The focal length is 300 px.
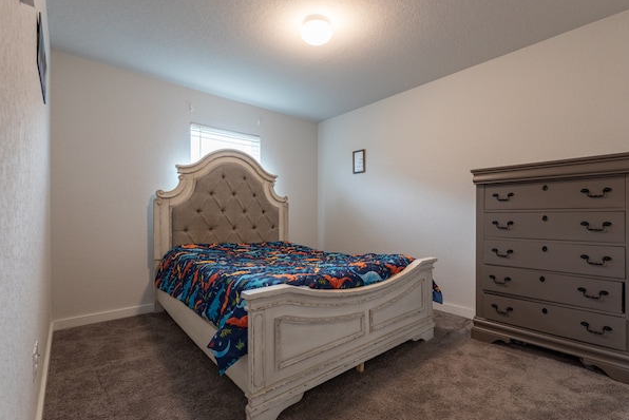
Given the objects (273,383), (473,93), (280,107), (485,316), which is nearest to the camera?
(273,383)

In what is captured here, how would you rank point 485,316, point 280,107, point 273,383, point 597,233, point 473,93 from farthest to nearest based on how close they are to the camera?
point 280,107 → point 473,93 → point 485,316 → point 597,233 → point 273,383

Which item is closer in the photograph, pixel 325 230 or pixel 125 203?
pixel 125 203

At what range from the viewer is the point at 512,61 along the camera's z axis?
261 cm

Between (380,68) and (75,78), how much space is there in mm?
2792

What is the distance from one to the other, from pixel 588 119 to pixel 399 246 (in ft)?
6.45

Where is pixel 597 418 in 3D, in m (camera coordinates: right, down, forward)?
(1.38, 1.02, 1.42)

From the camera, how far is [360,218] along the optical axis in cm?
392

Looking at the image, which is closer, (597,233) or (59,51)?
(597,233)

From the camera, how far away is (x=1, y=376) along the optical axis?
0.72m

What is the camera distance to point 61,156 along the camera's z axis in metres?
2.66

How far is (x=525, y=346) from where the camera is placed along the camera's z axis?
85.7 inches

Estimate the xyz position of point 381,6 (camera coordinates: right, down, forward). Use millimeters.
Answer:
(458, -1382, 2039)

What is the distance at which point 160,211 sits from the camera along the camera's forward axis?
9.72 feet

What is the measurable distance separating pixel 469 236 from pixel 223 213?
2564mm

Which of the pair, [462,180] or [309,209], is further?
[309,209]

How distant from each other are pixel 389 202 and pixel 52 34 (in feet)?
11.3

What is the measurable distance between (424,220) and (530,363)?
62.0 inches

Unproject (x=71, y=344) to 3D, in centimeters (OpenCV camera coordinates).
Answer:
(-185, 103, 228)

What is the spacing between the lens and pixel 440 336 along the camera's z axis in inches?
94.5

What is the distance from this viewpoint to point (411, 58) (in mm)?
2712

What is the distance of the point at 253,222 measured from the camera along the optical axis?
3.54 m

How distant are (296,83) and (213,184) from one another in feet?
4.59
